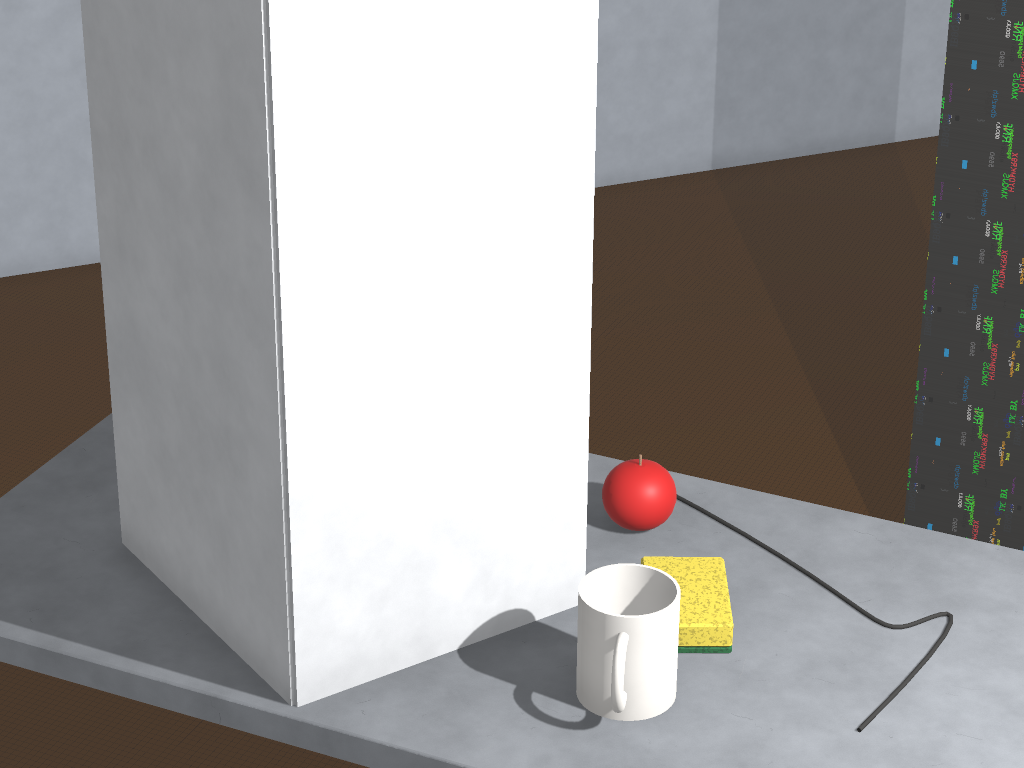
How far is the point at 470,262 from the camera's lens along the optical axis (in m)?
1.962

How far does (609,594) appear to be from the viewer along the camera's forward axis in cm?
206.1

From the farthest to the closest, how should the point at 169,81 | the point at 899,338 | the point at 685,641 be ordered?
the point at 899,338 > the point at 685,641 > the point at 169,81

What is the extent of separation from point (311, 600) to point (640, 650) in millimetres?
269

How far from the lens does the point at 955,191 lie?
11.532 feet

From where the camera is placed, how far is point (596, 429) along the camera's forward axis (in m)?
4.251

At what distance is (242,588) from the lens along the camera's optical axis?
6.773 ft

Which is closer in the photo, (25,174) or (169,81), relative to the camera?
(169,81)

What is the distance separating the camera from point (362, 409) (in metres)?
1.957

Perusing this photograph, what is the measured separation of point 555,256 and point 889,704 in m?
0.463

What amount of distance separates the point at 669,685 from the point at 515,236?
390mm

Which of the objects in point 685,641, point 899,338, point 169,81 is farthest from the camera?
point 899,338

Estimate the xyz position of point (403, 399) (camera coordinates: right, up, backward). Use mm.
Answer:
(-87, -12, -1977)

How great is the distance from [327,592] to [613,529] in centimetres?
38.0

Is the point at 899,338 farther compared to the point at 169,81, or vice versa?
the point at 899,338

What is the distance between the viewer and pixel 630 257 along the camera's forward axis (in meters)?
4.893

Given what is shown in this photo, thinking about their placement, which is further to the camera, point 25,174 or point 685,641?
point 25,174

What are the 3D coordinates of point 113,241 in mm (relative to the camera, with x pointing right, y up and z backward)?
(-339, 121, -2108)

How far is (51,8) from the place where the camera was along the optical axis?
4599 mm

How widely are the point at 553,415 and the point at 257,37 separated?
45.8 centimetres

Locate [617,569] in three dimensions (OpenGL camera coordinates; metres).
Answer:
(0.088, -0.154, -2.052)

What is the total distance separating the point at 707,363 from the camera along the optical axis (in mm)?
4479

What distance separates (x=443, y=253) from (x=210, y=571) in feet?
1.226
